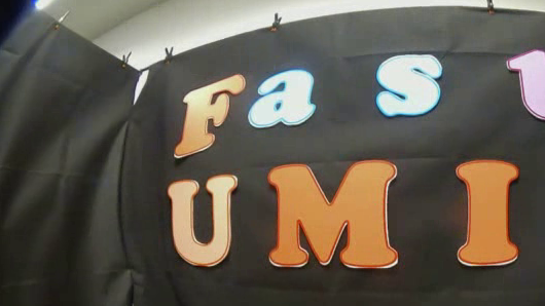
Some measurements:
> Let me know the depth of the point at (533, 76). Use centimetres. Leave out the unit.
74.6
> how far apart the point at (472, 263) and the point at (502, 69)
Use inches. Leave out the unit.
26.4
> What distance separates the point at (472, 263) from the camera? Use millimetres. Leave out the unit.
651
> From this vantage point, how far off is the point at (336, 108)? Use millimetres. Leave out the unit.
974
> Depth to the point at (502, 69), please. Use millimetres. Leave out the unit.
798
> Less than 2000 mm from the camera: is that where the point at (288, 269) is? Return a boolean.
True
